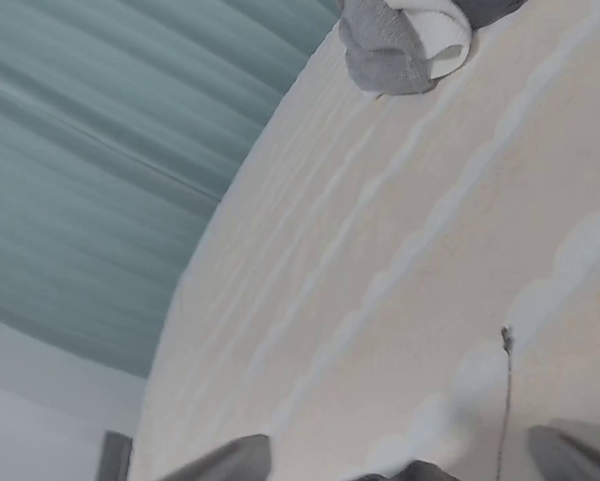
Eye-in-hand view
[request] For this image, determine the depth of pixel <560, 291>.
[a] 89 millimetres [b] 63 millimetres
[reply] a
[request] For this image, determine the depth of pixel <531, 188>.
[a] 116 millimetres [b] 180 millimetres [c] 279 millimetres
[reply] a
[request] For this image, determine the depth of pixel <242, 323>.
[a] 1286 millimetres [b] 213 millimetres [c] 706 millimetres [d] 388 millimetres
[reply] d
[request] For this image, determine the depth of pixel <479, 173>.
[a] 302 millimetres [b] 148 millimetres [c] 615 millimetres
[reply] b
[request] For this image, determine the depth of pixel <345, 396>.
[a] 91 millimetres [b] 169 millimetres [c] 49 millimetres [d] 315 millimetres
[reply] b
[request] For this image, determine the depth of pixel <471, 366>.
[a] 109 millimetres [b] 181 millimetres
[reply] a
